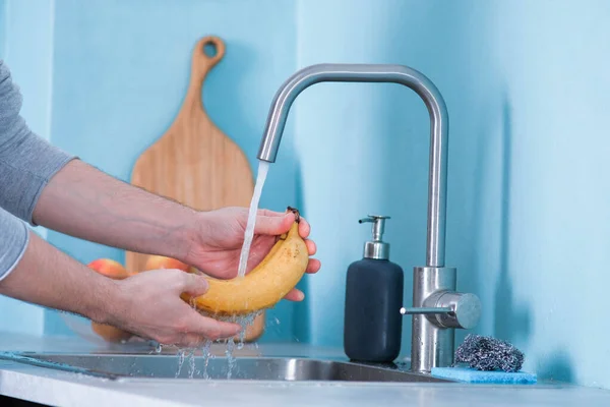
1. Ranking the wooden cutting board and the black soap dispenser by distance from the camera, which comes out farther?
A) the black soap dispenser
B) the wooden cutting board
B)
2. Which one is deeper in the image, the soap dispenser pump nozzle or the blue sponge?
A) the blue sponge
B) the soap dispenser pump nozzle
B)
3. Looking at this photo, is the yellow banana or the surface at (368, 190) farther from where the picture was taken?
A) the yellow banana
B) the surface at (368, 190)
B)
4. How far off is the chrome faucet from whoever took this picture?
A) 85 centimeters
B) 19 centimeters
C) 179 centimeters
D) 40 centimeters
C)
